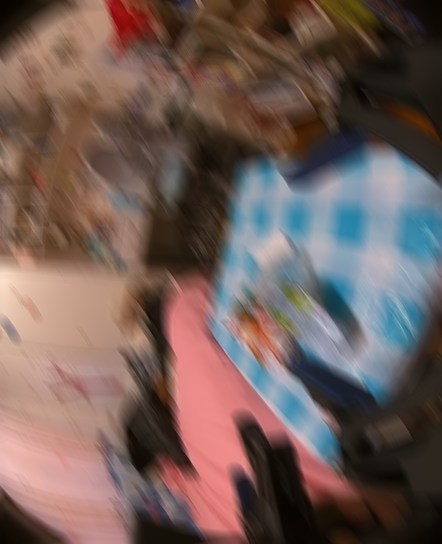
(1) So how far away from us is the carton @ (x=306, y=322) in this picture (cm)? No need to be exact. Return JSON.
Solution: {"answer_cm": 25}
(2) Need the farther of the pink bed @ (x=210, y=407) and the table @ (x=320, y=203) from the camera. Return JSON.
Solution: {"answer": "pink bed"}
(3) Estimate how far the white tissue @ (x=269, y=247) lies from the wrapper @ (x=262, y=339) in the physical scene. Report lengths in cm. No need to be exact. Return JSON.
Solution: {"answer_cm": 18}
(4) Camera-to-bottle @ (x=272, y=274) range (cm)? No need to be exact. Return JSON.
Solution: {"answer_cm": 33}
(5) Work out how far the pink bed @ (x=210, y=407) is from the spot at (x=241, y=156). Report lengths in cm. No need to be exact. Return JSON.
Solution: {"answer_cm": 133}
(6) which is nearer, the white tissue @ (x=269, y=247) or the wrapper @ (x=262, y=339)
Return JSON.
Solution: {"answer": "wrapper"}
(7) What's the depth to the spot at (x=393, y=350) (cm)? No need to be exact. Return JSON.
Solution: {"answer_cm": 18}
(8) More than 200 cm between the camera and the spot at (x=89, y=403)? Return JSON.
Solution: {"answer": false}
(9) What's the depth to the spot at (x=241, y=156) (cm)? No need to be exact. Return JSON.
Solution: {"answer_cm": 120}
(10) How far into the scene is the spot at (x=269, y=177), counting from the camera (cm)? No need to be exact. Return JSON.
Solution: {"answer_cm": 42}
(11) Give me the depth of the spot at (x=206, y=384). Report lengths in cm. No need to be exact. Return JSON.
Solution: {"answer_cm": 52}
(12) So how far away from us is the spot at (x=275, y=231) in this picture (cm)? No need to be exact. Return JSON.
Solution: {"answer_cm": 41}
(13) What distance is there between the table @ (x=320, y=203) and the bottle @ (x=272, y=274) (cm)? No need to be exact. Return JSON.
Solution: {"answer_cm": 14}
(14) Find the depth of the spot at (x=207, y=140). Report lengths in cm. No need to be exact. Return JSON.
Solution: {"answer_cm": 109}
